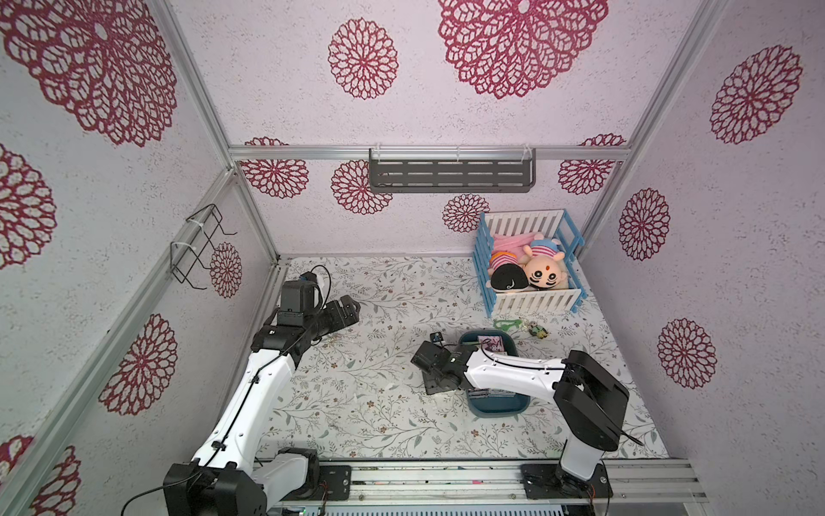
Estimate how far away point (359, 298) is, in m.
1.114
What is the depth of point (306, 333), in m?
0.576
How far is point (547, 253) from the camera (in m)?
1.042
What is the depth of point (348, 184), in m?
1.057
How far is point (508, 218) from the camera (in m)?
1.090
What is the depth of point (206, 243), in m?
0.824
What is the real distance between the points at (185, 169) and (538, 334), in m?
1.078
